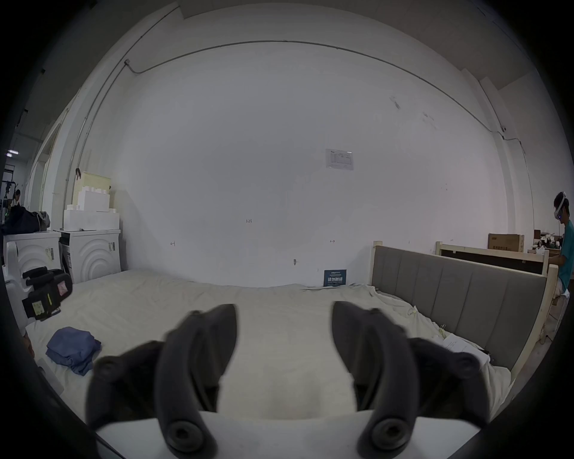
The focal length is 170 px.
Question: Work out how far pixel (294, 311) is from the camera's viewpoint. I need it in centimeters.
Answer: Judging by eye, pixel (294, 311) is 77.5 centimetres from the camera.

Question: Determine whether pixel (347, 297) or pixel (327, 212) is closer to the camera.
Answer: Between pixel (347, 297) and pixel (327, 212), the lens is nearest to pixel (347, 297).

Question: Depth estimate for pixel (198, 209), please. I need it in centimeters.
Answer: Looking through the camera, pixel (198, 209) is about 118.7 centimetres away.

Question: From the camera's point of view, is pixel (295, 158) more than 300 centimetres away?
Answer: No.

